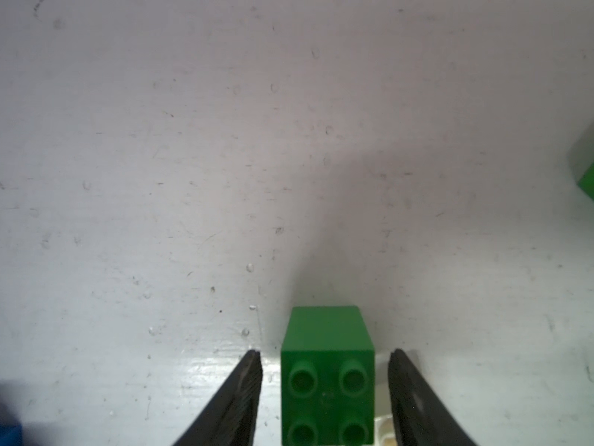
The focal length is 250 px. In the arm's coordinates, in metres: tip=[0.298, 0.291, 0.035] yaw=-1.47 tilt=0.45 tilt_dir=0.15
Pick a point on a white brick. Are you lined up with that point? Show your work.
White brick: at (384, 426)
Where the gripper would land: (327, 363)
Gap right in the picture: about 0.023 m
Gap up in the picture: about -0.027 m
Picture right, in the arm's axes = (cos(yaw), sin(yaw)) = (cos(-1.47), sin(-1.47)) = (0.101, -0.995)
Picture up, in the arm's axes = (-sin(yaw), cos(yaw)) = (0.995, 0.101)
Move = gap right * picture right + gap up * picture up = 0.023 * (0.101, -0.995) + (-0.027) * (0.995, 0.101) = (-0.025, -0.026) m
Goal = tip + move = (0.298, 0.291) + (-0.025, -0.026) = (0.273, 0.265) m
Length of the move = sqrt((-0.025)^2 + (-0.026)^2) = 0.036 m
Lined up (within 0.02 m)? 0.036 >= 0.02, so no
